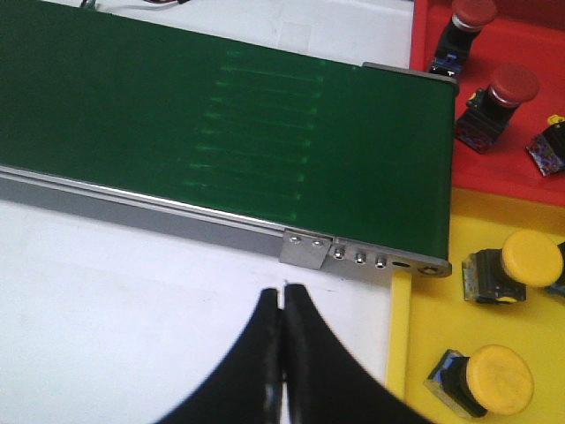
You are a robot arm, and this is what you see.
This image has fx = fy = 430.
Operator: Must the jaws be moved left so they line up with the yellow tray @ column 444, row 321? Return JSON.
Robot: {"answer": false}
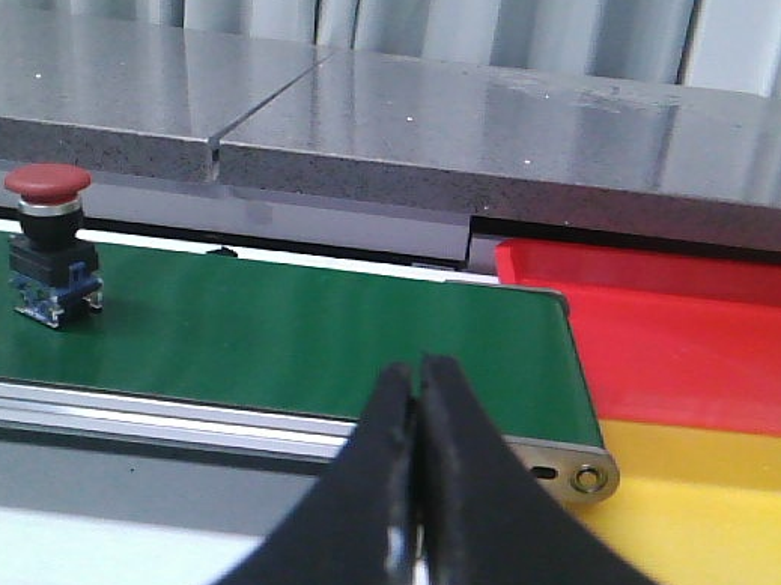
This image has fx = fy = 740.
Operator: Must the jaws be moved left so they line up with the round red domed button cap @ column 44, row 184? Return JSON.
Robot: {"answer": true}
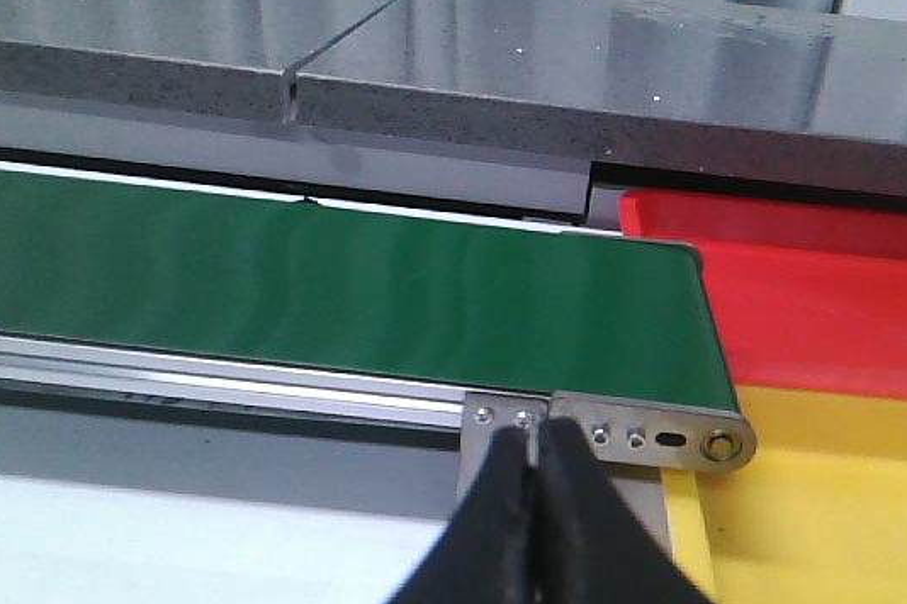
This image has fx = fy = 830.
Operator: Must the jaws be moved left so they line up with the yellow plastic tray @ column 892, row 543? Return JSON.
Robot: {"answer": false}
